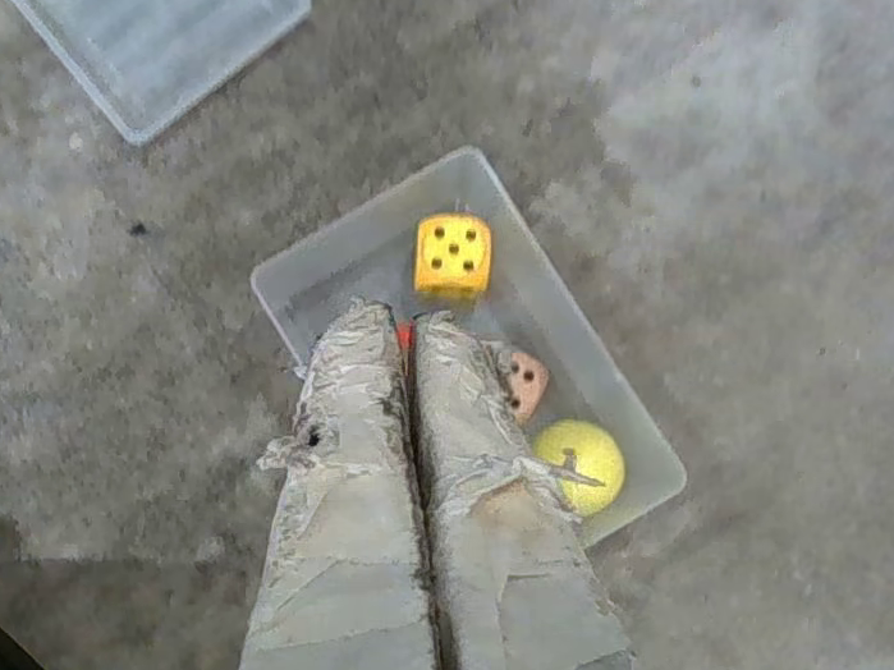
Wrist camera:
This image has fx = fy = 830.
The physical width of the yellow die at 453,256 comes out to 53 millimeters.
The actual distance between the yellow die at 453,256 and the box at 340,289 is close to 97 millimeters.
